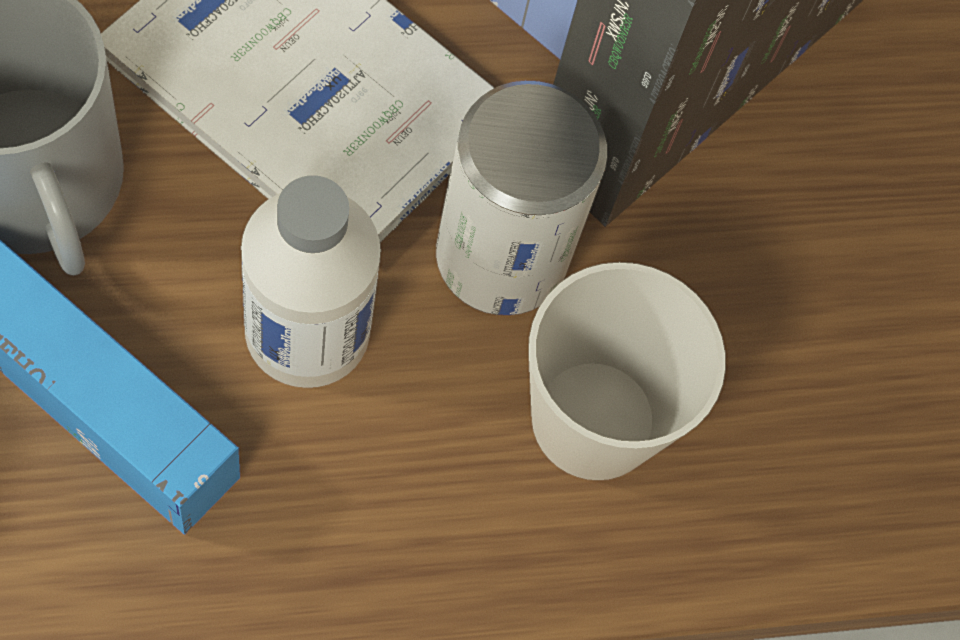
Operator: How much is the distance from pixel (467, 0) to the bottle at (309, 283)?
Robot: 251 millimetres
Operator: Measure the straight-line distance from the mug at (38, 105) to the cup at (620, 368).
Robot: 318 millimetres
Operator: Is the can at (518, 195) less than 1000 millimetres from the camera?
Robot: yes
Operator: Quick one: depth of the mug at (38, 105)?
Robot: 894 millimetres
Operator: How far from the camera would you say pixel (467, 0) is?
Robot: 949 millimetres
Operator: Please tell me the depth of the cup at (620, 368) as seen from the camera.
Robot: 871 millimetres
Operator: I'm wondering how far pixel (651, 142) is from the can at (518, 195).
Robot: 100 millimetres
